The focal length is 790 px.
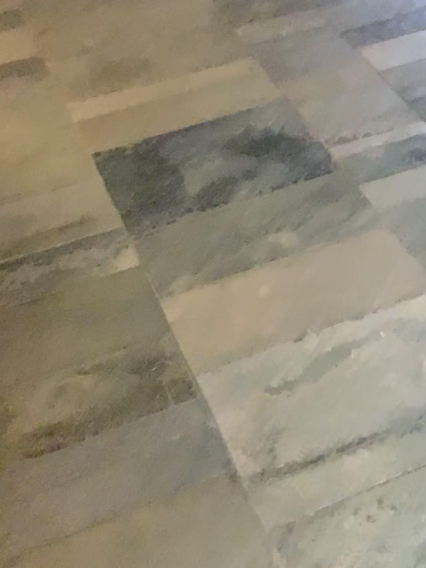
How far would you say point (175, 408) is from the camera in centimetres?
162

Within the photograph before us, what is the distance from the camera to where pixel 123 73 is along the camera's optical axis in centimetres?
241

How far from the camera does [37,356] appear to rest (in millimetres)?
1722

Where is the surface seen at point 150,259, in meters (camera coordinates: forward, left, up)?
(1.89, 0.15, 0.06)

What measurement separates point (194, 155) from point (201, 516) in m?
1.02

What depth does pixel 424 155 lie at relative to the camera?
2.11 meters

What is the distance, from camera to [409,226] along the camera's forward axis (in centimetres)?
193

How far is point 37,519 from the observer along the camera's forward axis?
4.85 ft

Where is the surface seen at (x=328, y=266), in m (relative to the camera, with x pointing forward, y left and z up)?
(1.85, -0.27, 0.04)

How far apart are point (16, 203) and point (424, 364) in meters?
1.09

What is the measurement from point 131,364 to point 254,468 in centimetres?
36

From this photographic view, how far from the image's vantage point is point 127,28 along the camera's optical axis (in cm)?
257

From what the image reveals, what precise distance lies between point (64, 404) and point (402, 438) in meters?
0.68

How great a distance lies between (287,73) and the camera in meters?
2.37

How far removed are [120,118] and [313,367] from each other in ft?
3.30

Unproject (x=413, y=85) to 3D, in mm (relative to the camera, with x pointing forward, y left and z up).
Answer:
(2316, -599, 593)

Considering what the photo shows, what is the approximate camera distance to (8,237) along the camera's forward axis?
6.43 feet
